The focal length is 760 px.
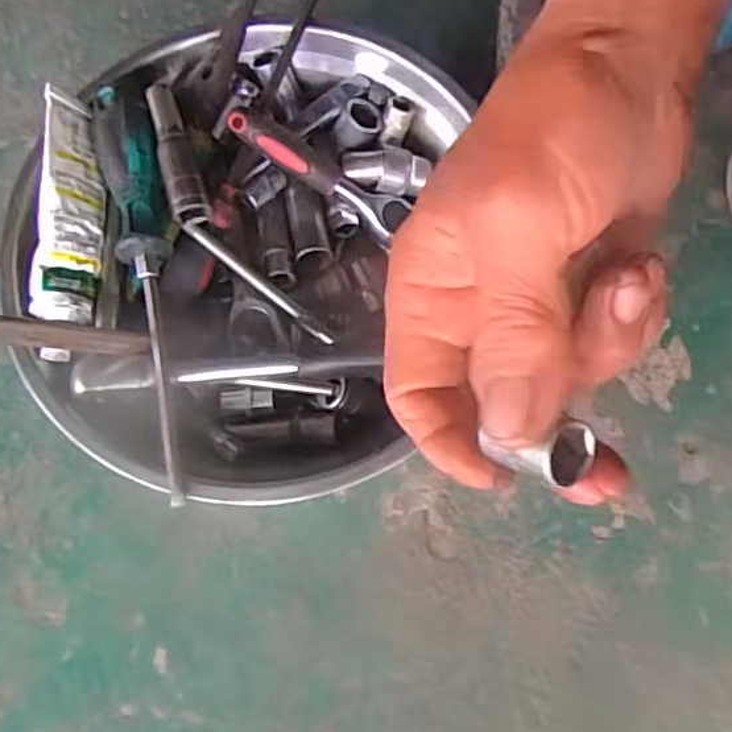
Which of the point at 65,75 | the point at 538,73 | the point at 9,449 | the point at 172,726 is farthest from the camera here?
the point at 65,75

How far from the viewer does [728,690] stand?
0.402m

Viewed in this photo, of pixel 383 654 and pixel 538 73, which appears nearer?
pixel 538 73

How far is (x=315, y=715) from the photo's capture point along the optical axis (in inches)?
15.70

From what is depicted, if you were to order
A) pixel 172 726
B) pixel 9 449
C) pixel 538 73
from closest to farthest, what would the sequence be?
pixel 538 73 < pixel 172 726 < pixel 9 449

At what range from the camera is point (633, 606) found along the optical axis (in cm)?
41.3

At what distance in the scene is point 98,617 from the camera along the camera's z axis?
0.415m

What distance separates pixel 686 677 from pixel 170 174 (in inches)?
14.92

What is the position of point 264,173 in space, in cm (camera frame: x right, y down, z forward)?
(-5.8, -11.0, 43.0)

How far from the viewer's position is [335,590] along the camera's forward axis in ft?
1.372

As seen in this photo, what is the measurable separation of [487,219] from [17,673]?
36.8 centimetres

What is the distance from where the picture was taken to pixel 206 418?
0.411 m

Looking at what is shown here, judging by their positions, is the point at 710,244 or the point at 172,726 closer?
the point at 172,726

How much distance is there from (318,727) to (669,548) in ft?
0.696

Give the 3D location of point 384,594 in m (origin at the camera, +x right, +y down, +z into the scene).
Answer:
(0.010, 0.125, 0.417)

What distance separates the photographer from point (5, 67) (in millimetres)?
513

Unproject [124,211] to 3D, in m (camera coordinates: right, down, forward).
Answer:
(-0.125, -0.080, 0.389)

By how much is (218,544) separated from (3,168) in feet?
0.940

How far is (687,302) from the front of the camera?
0.458 meters

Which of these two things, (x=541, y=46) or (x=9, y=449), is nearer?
(x=541, y=46)

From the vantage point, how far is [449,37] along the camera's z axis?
525 mm

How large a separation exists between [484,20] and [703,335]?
0.855 feet

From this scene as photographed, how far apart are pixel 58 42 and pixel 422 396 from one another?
1.458ft
